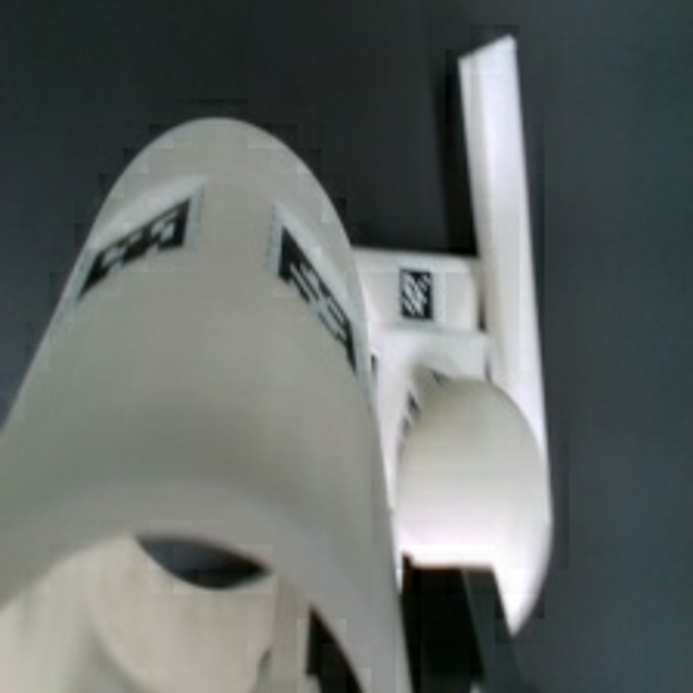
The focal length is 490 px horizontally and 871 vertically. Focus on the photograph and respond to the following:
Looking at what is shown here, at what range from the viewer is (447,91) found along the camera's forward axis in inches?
11.74

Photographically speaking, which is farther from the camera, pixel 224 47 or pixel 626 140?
pixel 626 140

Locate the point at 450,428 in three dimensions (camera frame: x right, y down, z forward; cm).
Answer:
(4.1, 2.1, 20.4)

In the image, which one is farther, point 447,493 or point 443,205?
point 443,205

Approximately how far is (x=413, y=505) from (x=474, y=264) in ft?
0.39

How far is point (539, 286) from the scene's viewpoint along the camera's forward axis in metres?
0.32

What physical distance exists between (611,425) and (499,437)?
18.1 centimetres

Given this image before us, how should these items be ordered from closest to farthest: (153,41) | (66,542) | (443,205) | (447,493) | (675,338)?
1. (66,542)
2. (447,493)
3. (153,41)
4. (443,205)
5. (675,338)

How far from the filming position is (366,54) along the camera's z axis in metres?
0.29

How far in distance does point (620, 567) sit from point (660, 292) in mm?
114

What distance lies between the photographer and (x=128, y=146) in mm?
284

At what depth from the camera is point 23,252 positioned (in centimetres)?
28.6

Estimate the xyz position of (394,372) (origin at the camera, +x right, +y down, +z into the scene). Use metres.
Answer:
(0.023, 0.010, 0.265)

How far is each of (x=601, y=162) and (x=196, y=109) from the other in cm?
25.2

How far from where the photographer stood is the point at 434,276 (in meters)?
0.28

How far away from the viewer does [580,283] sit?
0.32 metres

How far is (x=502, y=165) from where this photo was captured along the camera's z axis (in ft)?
0.91

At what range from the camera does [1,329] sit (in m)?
0.29

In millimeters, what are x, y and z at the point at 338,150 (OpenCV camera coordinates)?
(-8, -65, 296)

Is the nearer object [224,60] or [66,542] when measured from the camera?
[66,542]

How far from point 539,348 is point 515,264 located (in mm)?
59

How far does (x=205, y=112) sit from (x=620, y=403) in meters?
0.29

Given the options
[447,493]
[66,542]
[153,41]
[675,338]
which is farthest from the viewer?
[675,338]
